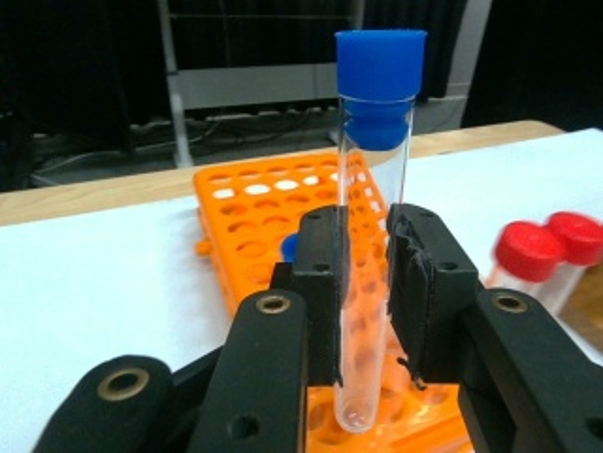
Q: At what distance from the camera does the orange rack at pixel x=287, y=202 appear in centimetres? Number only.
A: 28.6
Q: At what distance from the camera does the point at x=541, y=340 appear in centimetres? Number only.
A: 5.8
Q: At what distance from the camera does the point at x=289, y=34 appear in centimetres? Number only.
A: 196.1
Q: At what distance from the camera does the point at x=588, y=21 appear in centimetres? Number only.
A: 103.6
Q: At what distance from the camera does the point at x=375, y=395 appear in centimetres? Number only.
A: 10.1
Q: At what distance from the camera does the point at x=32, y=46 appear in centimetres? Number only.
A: 153.3
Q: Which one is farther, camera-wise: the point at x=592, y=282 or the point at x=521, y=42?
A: point at x=521, y=42
